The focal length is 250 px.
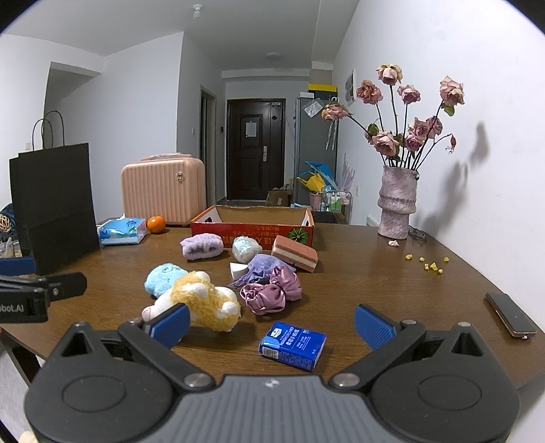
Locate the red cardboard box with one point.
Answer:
[252, 232]

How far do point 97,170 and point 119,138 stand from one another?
59.6 cm

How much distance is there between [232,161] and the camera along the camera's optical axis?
194.80 inches

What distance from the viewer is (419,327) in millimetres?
80

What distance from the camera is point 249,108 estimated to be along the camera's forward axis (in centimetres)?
453.5

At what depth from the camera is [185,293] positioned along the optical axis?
0.977 feet

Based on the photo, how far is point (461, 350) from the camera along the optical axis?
0.070 m

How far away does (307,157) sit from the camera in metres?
3.160

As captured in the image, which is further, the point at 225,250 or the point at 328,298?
the point at 225,250

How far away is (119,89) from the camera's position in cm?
248.5

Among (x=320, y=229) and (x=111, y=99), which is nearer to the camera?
(x=320, y=229)

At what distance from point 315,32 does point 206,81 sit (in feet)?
6.356

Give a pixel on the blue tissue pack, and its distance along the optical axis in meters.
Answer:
[292, 344], 0.300 meters

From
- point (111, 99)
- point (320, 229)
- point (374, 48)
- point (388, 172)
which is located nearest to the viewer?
point (388, 172)

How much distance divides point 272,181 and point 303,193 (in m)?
1.890

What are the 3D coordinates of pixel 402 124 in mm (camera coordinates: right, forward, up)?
(675, 1094, 638)

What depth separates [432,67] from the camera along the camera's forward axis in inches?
26.84

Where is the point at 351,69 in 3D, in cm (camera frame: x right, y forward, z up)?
(80.5, 206.6, 182.5)

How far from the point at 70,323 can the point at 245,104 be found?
16.831ft
